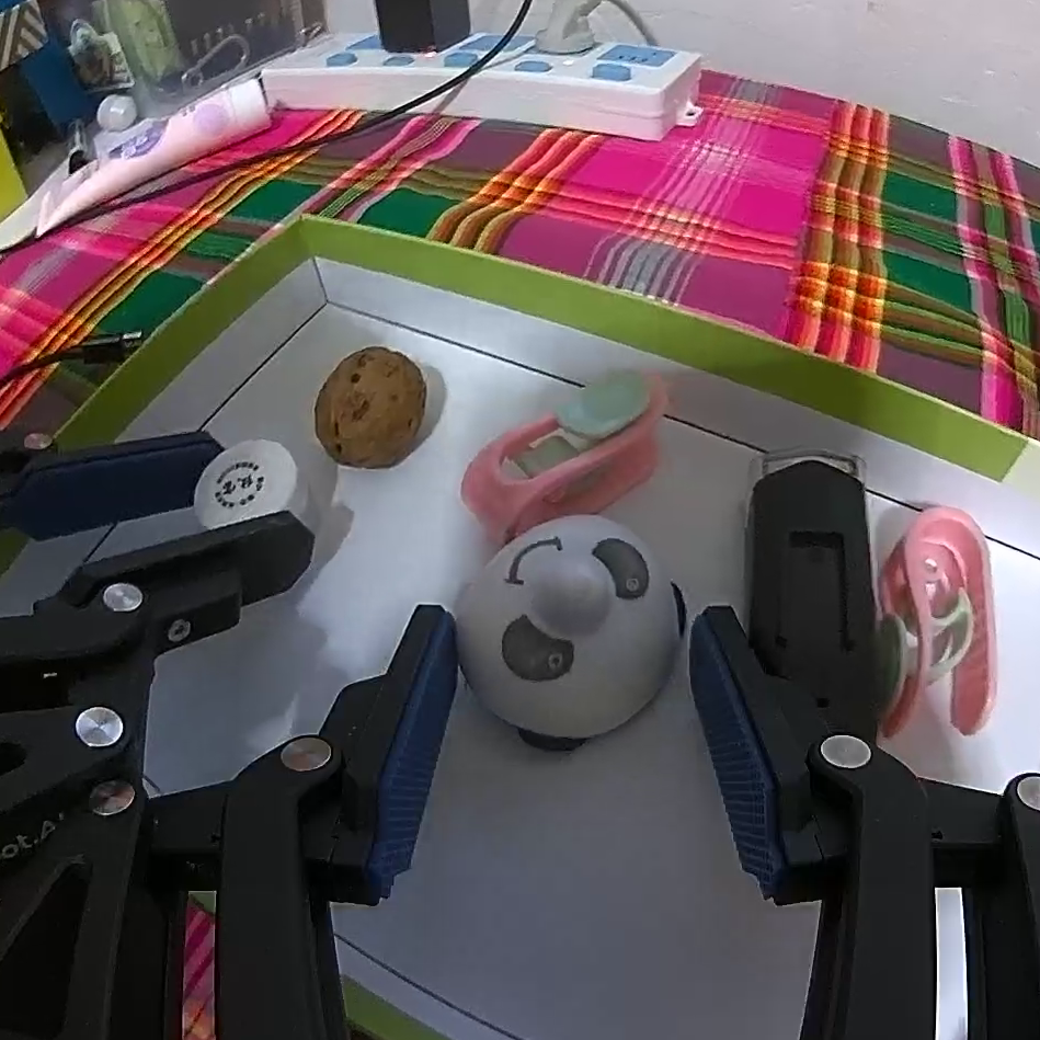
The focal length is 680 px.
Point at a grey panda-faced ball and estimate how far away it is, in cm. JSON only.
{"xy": [569, 627], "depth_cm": 11.5}
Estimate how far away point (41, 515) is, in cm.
10.9
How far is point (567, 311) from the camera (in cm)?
16.1
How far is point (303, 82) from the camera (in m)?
0.325
